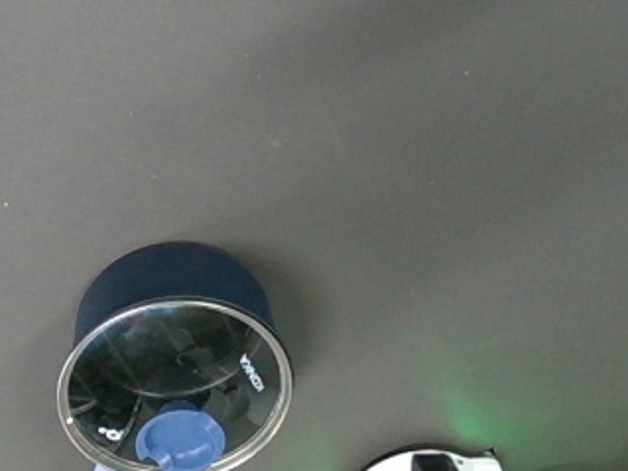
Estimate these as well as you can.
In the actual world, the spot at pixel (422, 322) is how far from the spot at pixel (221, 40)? 0.301 m
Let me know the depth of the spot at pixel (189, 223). 0.575 m
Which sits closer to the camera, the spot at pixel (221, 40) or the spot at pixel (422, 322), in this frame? the spot at pixel (221, 40)
